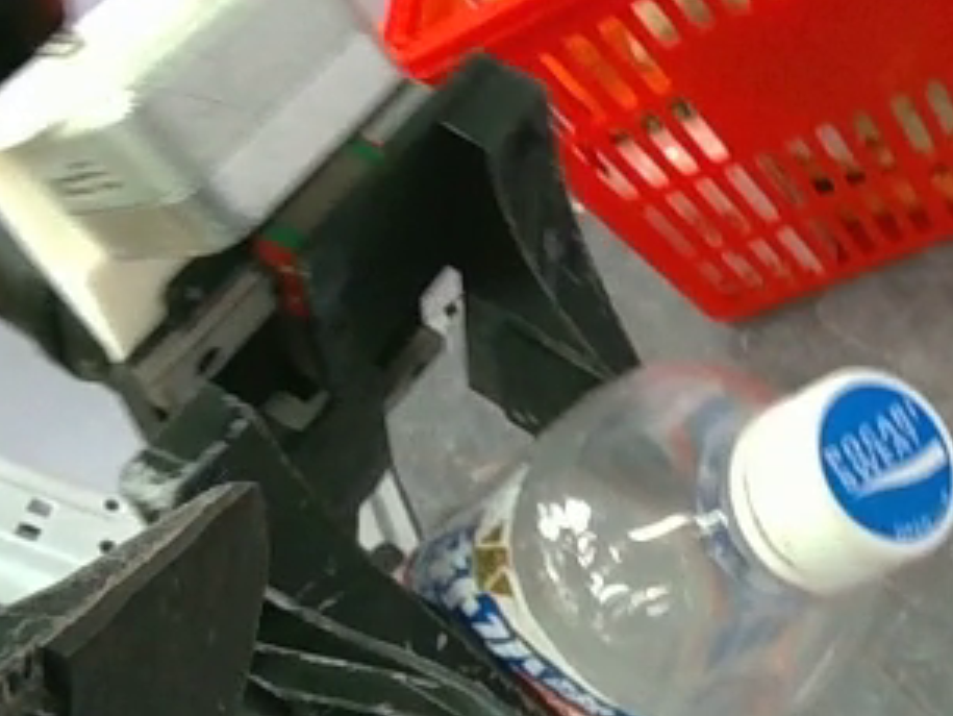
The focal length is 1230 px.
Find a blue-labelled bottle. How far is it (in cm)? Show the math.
Location: (679, 561)
Opposite edges: (578, 403), (836, 662)
Size in the image = sqrt((836 - 578)^2 + (662 - 403)^2) = 366 px
True size ≈ 6.5 cm
Depth = focal length * true size / size in the image = 1230 * 6.5 / 366 = 21.8 cm
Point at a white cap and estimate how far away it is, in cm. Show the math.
Location: (845, 473)
Opposite edges: (739, 534), (946, 430)
Size in the image = sqrt((946 - 739)^2 + (534 - 430)^2) = 232 px
True size ≈ 3.5 cm
Depth = focal length * true size / size in the image = 1230 * 3.5 / 232 = 18.6 cm
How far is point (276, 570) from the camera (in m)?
0.213
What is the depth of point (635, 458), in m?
0.214
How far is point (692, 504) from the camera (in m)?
0.204
